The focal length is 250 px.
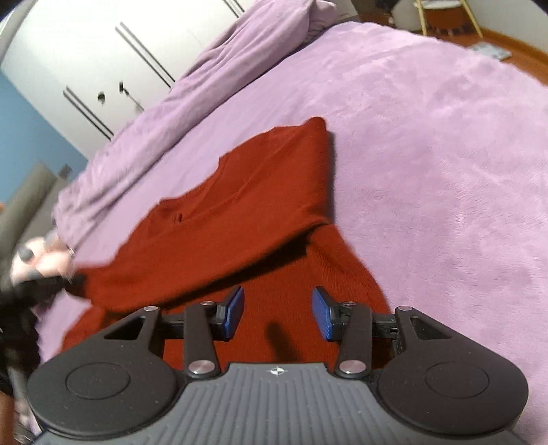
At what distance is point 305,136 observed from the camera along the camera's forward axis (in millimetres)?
259

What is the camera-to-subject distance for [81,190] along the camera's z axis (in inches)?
34.58

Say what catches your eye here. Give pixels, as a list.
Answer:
- sweater (240, 219)

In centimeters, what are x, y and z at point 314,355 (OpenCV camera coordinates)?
(2.1, 7.0, 13.5)

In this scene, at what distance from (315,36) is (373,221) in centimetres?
73.4

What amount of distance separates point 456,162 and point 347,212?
10.1 centimetres

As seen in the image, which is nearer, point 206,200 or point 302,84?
point 206,200

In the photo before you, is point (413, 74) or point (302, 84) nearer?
point (413, 74)

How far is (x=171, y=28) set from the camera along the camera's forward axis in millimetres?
1361

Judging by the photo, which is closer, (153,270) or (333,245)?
(333,245)

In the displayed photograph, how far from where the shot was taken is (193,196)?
369mm

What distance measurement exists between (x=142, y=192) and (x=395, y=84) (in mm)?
615

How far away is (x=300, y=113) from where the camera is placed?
0.344m

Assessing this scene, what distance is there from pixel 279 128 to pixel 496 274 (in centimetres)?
28.9

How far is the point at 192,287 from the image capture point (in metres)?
0.202

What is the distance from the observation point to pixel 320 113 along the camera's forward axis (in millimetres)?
315

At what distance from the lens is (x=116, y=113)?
5.760 feet

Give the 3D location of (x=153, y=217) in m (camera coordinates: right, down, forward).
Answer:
(-0.208, -0.027, 0.391)
